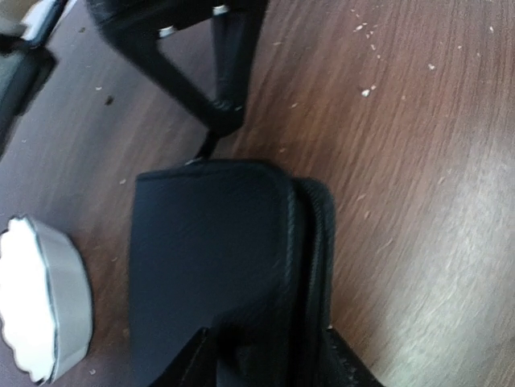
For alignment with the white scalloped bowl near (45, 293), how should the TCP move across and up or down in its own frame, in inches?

Left by 5.6 in / down by 0.8 in.

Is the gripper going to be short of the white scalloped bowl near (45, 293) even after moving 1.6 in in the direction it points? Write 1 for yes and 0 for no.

0

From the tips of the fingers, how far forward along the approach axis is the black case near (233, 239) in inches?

0.9 in.

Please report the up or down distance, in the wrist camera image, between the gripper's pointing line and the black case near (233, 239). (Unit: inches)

Up by 1.3 in.

